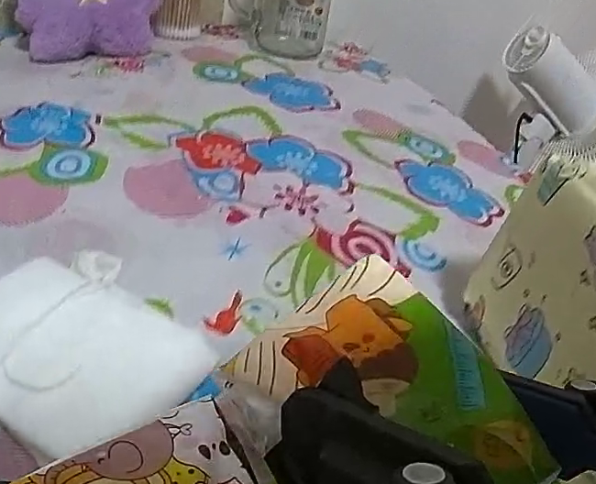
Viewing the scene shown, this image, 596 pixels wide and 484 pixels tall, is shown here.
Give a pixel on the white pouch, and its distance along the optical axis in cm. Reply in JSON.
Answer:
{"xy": [68, 353], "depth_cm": 17.5}

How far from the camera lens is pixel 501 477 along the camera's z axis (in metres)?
0.106

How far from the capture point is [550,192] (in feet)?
0.732

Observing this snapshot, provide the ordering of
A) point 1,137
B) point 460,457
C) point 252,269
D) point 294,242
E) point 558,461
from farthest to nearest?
point 1,137
point 294,242
point 252,269
point 558,461
point 460,457

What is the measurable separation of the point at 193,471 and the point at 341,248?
0.218 metres

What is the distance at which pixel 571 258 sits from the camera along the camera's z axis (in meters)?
0.212

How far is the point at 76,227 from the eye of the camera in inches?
10.83

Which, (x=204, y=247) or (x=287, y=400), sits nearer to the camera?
(x=287, y=400)

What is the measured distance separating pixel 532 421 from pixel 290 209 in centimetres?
22.8

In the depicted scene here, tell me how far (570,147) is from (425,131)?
1.394 feet

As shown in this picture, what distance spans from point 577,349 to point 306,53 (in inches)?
18.01

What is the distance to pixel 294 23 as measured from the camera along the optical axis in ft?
1.834

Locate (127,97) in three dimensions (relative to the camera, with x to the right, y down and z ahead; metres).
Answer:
(-0.128, -0.118, 0.424)

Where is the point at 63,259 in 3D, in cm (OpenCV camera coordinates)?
(-11.1, 0.7, 25.3)

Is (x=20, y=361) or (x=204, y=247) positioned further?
(x=204, y=247)

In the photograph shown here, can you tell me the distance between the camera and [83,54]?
0.491 m

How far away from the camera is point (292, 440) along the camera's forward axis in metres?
0.110

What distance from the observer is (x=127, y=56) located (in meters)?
0.507
